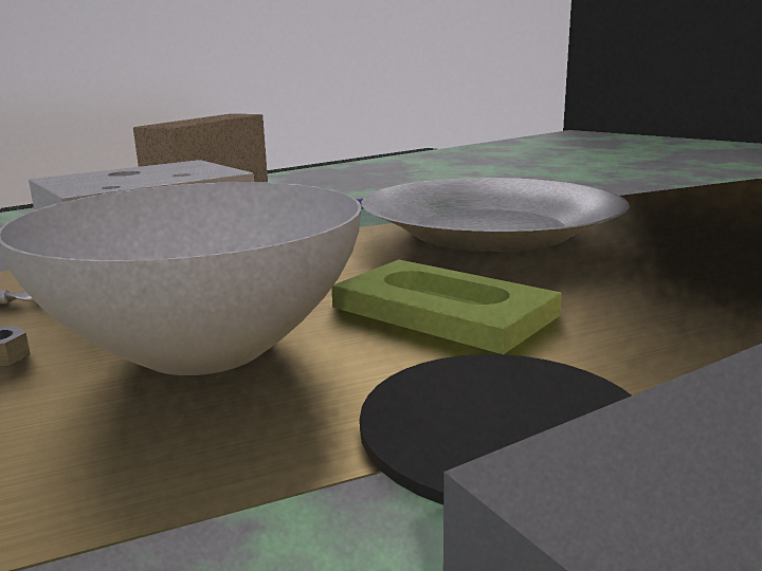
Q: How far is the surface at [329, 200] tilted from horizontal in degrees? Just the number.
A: 83
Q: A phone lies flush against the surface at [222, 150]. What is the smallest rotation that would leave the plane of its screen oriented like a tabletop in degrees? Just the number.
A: 90
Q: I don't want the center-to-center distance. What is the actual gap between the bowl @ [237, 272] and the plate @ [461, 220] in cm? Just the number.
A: 9.3
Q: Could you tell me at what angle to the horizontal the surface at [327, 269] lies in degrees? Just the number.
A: 69
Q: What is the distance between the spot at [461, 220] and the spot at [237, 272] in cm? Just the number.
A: 29.0
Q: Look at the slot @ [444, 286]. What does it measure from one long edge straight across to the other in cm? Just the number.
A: 2.7
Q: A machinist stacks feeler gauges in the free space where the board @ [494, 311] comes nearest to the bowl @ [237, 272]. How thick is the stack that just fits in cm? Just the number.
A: 2.1
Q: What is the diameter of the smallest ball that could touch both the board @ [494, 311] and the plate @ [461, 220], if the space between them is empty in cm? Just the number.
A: 3.5
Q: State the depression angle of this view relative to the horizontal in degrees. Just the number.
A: 19
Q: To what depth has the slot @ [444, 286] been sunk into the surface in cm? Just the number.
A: 1.0
